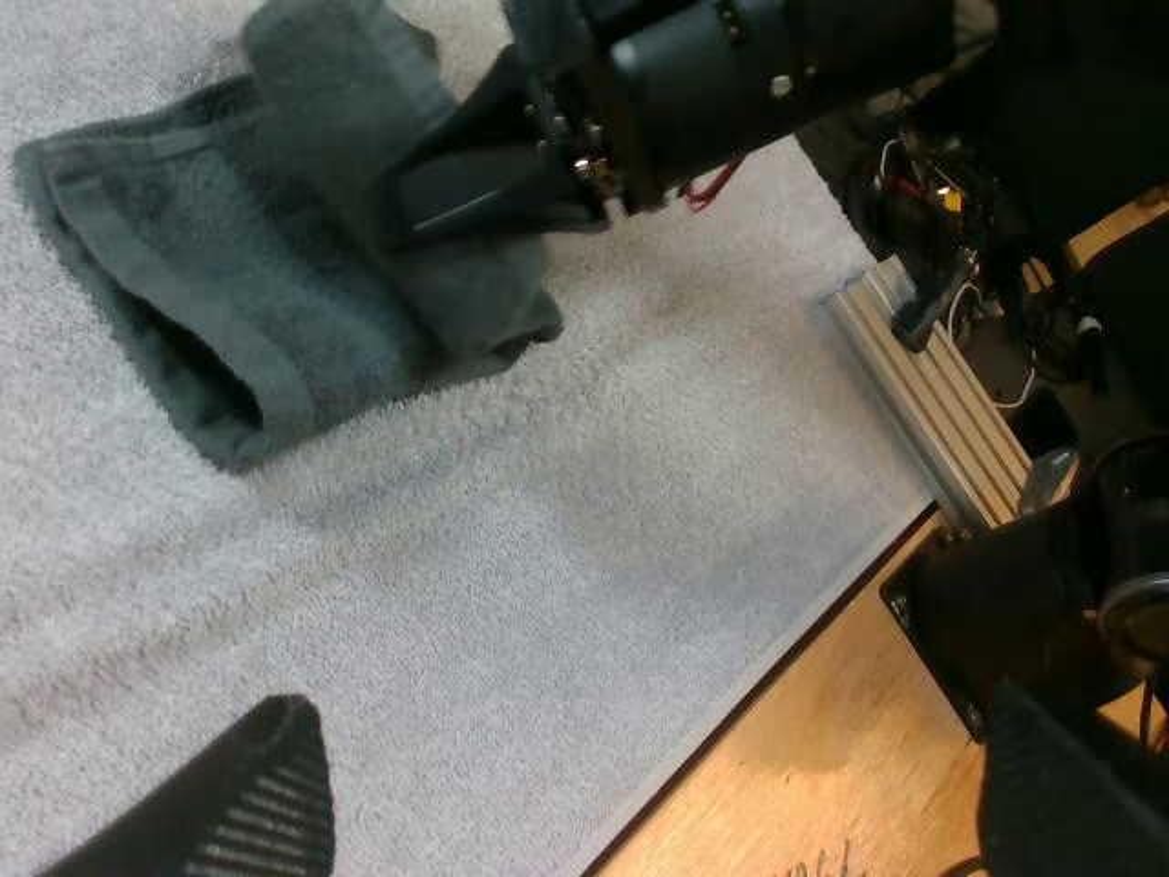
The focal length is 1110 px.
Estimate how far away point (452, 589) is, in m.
0.397
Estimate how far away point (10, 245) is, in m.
0.353
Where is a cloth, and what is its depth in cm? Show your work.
Location: (216, 223)
Endpoints: (212, 86), (390, 397)
Span in pixels = √((390 - 212)² + (397 - 86)²) = 358 px
True span ≈ 13.2 cm
Depth = focal length · true span / span in pixels = 1110 · 13.2 / 358 = 40.9 cm
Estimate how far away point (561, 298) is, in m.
0.487
